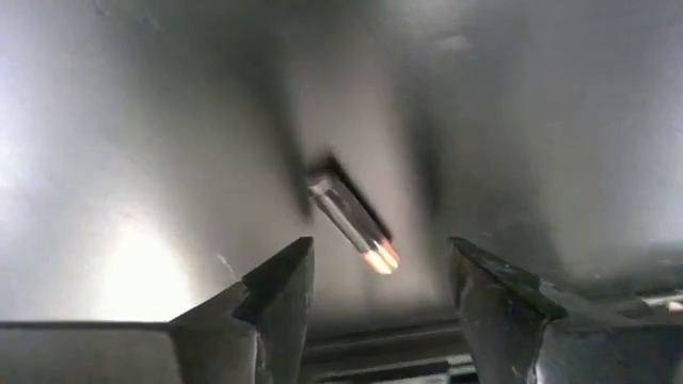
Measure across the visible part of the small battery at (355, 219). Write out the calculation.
True size ≈ 1.1 cm
Edge pixels: (342, 231), (366, 210)
Size in the image = √((366 − 342)² + (231 − 210)²) = 32 px
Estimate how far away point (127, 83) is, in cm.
8.3
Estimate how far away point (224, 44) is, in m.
0.079
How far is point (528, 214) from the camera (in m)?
0.127
